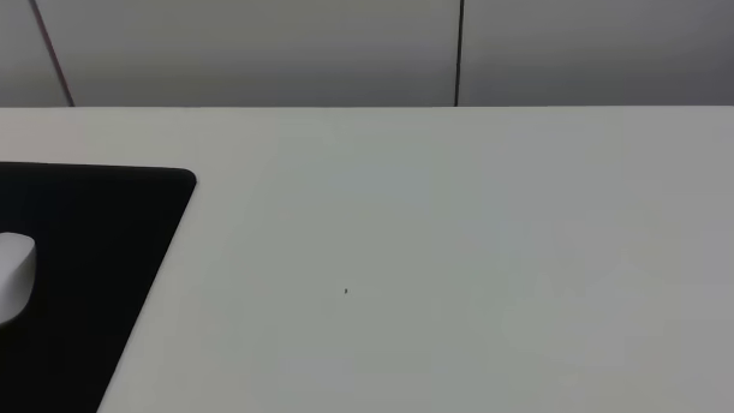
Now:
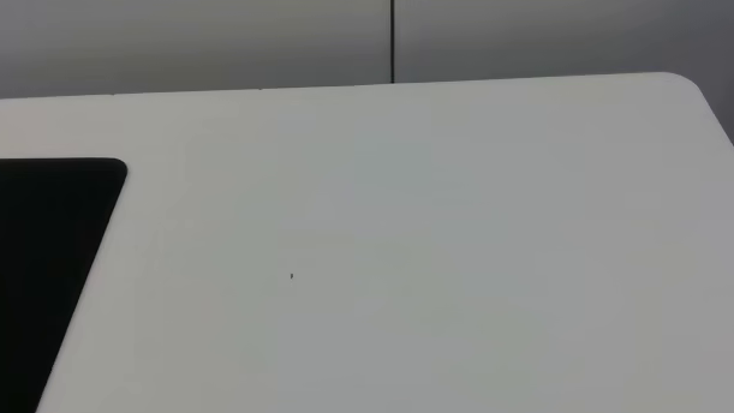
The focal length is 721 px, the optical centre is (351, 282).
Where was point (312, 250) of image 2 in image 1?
[366, 265]
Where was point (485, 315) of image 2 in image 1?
[533, 338]
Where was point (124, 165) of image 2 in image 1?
[193, 175]
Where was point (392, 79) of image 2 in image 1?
[454, 102]
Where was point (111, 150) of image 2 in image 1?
[182, 161]
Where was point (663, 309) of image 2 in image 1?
[714, 343]
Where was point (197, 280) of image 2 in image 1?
[255, 288]
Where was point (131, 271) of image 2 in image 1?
[194, 277]
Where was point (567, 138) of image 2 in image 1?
[626, 167]
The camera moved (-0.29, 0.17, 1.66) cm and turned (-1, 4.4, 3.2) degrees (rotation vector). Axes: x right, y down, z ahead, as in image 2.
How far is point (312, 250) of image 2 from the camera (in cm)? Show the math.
Match in image 1: (366, 265)
Lens distortion: small
With the camera's turn undone = (366, 265) rotated by (1, -4.4, -3.2) degrees = (309, 253)
Shift in x = 309 - 312 = -3 px, too small to triangulate
Depth: about 51.1 cm
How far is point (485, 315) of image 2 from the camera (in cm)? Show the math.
Match in image 1: (533, 338)
Lens distortion: small
With the camera's turn undone = (533, 338) rotated by (1, -4.4, -3.2) degrees = (477, 316)
Shift in x = 477 - 485 = -8 px, too small to triangulate
Depth: about 46.3 cm
